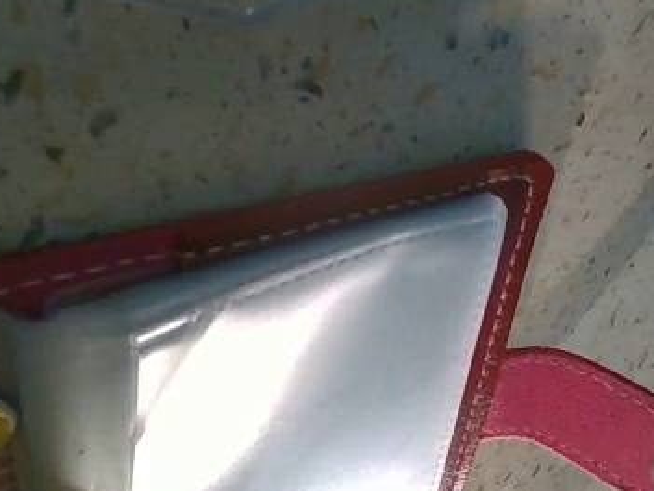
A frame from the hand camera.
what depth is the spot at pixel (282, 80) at 7.5 centimetres
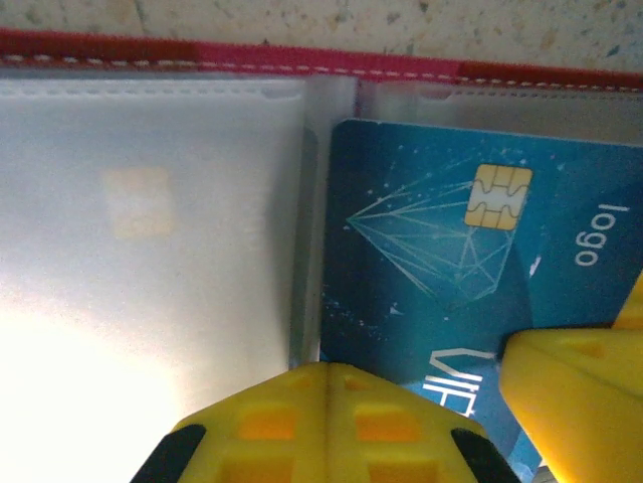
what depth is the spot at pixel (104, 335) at 7.5 centimetres
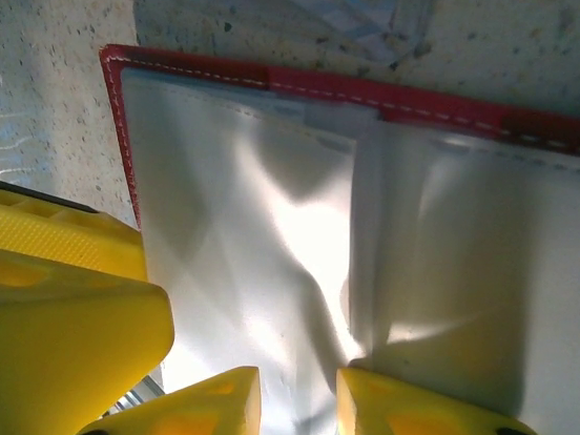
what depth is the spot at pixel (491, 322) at 6.1 centimetres
